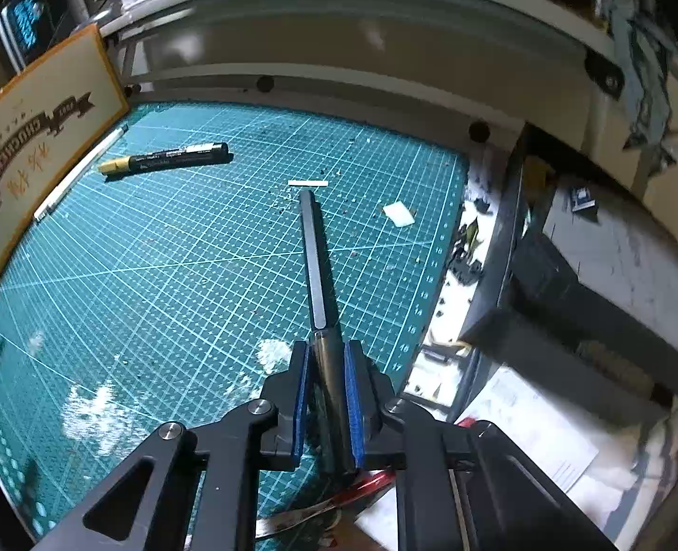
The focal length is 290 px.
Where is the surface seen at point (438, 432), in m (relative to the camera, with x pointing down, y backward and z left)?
(0.042, -0.067, -0.027)

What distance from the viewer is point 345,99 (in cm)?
24.6

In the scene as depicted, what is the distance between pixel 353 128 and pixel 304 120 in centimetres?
4.5

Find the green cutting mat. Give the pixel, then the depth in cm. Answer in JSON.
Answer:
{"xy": [162, 279], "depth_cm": 15.2}

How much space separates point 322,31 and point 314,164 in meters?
0.17

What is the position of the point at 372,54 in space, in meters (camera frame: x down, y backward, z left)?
(-0.210, -0.218, -0.034)

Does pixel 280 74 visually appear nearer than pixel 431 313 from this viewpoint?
No

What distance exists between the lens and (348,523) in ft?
0.30

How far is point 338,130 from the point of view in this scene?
21.9 centimetres

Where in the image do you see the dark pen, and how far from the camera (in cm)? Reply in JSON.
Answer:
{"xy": [318, 265], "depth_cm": 14.7}

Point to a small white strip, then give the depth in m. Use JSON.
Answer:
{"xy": [307, 182], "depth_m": 0.186}

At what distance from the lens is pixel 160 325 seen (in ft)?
0.45

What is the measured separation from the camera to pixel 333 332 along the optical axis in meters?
0.13

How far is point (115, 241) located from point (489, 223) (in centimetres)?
26.3

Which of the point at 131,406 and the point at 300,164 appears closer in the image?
the point at 131,406

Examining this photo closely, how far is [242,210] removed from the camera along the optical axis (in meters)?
0.18

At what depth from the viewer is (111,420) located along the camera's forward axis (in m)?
0.11

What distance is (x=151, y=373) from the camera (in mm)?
124

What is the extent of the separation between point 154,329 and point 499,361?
17.9cm

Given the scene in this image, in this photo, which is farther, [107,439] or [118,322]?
[118,322]
